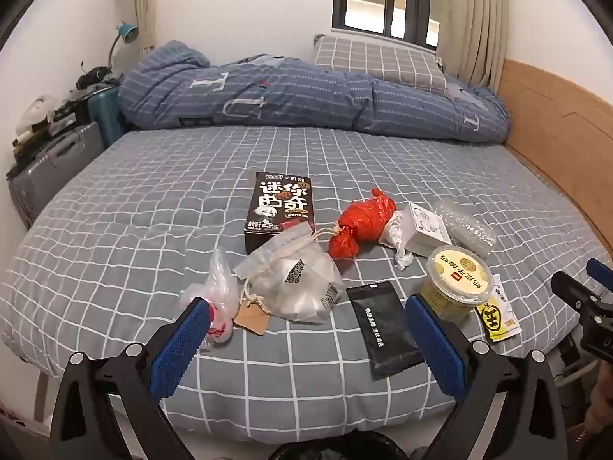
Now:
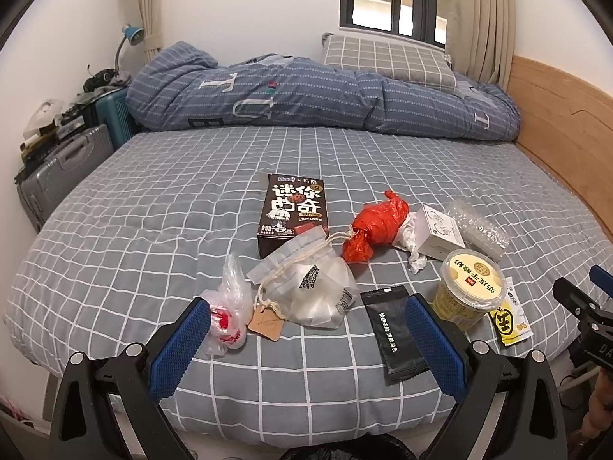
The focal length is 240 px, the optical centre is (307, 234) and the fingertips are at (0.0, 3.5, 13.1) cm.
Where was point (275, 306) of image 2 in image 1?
[260, 301]
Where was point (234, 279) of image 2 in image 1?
[220, 273]
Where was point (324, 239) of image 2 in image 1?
[310, 235]
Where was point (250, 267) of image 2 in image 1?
[237, 262]
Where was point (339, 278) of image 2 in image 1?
[324, 272]
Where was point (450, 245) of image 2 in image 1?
[436, 242]
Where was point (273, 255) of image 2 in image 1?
[259, 250]
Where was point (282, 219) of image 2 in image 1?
[269, 215]
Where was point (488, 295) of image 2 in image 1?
[474, 289]
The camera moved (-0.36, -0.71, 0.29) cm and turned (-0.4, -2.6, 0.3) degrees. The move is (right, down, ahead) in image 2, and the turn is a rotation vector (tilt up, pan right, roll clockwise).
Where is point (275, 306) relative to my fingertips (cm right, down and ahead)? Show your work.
Match in image 1: (260, 301)
Lens distortion: small
Corrected for the turn = (260, 301) rotated by (0.4, 2.6, -0.3) degrees = (272, 299)
Parallax in y = 299 - 306 = -7 px, too small to triangulate
Depth by eye ≈ 25.4 cm
Right of the camera ≈ -3.5 cm
Down from the camera ≈ 7.9 cm
Offset = (right, down, depth) - fingertips = (-3.5, 7.9, 25.4) - (0.0, 3.5, 13.1) = (-3.5, 4.4, 12.3) cm
Between the fingers? no
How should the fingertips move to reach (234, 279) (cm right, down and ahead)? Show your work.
Match in image 1: (220, 273)
Lens distortion: small
Corrected for the turn = (220, 273) rotated by (0.4, 2.6, -0.3) degrees = (232, 271)
Parallax in y = 271 - 279 = -8 px, too small to triangulate
Depth by eye ≈ 23.7 cm
Right of the camera ≈ -7.5 cm
Down from the camera ≈ 4.6 cm
Offset = (right, down, depth) - fingertips = (-7.5, 4.6, 23.7) - (0.0, 3.5, 13.1) = (-7.5, 1.1, 10.6) cm
Between the fingers? no
